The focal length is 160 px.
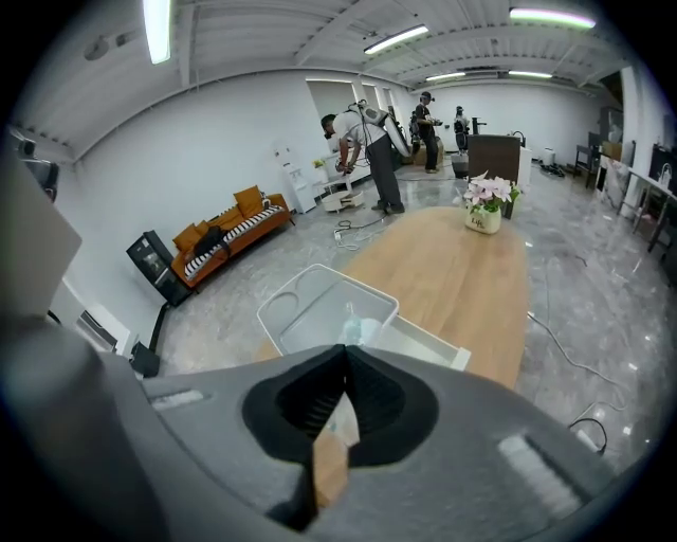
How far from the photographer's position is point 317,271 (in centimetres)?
39.3

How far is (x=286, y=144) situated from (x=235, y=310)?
9.277 ft

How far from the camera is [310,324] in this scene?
27.6 cm

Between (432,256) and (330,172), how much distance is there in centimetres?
324.6

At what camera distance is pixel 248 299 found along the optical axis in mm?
1320

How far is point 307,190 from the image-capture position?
272.9cm

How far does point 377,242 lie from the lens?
22.48 inches

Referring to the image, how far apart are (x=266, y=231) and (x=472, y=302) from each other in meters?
2.386

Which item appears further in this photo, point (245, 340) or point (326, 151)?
point (326, 151)

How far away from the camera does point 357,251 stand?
4.602 ft

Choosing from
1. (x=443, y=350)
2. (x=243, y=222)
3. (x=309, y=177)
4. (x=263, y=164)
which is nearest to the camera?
(x=443, y=350)

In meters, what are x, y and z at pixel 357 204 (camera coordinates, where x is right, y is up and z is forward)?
(0.202, 0.867, 2.170)

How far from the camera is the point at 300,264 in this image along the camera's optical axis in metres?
1.519

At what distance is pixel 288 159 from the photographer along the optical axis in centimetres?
239.6

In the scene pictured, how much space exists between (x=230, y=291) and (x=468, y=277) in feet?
6.382

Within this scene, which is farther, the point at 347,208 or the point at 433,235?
the point at 347,208

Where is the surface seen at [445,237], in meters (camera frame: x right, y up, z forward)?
(0.348, 0.095, 0.479)

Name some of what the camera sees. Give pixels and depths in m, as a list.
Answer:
- orange sofa (229, 229): 1.992 m
